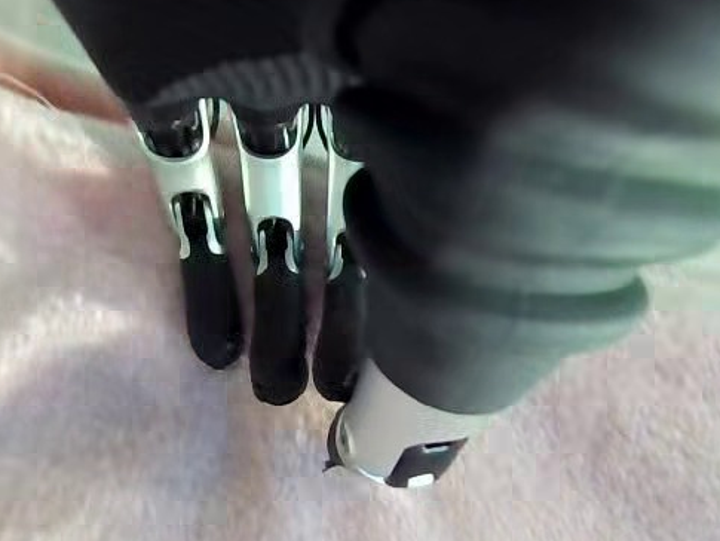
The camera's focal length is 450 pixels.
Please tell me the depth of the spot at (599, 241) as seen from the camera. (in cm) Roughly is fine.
6 cm
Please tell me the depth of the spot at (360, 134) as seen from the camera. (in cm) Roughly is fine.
7 cm
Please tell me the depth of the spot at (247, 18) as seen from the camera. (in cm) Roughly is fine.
8 cm
